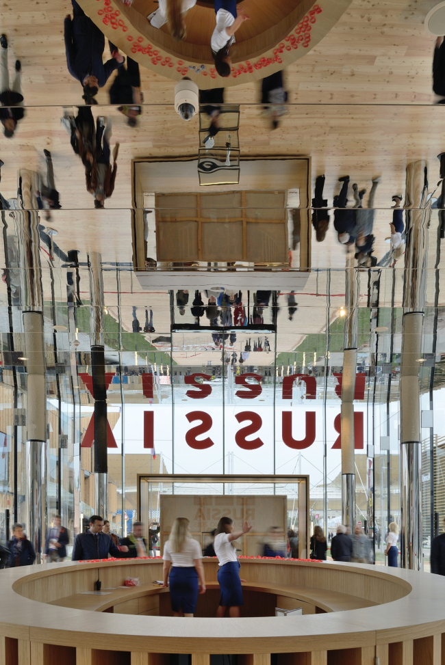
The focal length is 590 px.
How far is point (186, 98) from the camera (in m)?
5.11
